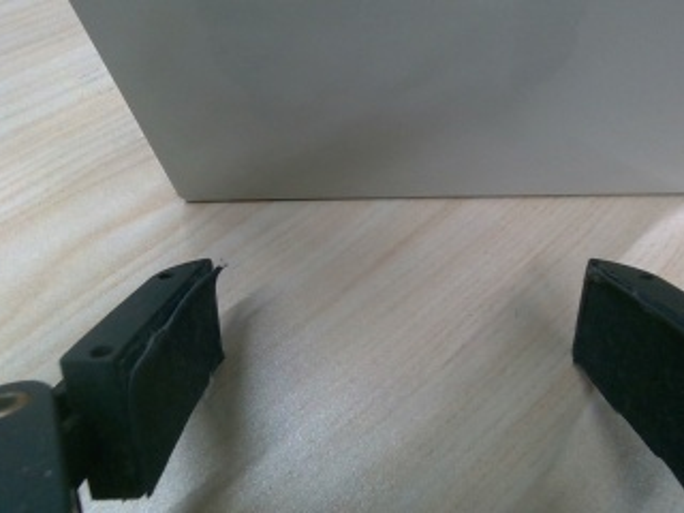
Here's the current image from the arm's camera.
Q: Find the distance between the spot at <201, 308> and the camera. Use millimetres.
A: 85 millimetres.
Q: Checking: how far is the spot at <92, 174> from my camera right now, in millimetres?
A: 137 millimetres.
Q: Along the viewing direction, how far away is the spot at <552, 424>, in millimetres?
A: 102 millimetres.
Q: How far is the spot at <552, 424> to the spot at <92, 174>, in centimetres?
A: 13.9 centimetres.
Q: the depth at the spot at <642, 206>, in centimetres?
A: 12.8 centimetres.
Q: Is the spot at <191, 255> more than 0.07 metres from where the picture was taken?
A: Yes.
